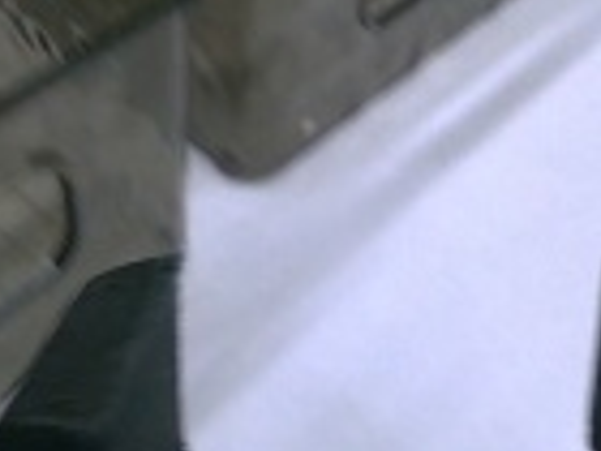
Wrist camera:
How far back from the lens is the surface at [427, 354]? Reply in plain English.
It's 21.0 cm away.
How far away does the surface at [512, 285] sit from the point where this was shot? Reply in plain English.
I'd estimate 22.5 cm.
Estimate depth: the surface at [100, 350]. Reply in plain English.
Somewhere near 8.1 cm.
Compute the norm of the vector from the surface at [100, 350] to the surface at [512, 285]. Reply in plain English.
Somewhere around 15.9 cm.
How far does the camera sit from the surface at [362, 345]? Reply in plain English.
21.0 cm.
